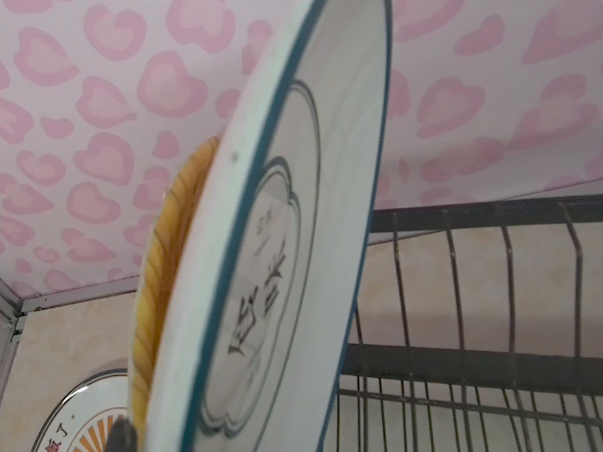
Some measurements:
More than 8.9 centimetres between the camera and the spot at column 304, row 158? yes
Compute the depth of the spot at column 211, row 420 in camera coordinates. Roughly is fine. Estimated at 14 centimetres.
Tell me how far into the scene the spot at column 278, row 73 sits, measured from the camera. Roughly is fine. It's about 7 centimetres away.
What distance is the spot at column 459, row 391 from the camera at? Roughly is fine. Its depth is about 47 centimetres.
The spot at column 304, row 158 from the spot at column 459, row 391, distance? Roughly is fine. Roughly 37 centimetres in a straight line.
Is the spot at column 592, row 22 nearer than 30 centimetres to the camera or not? no
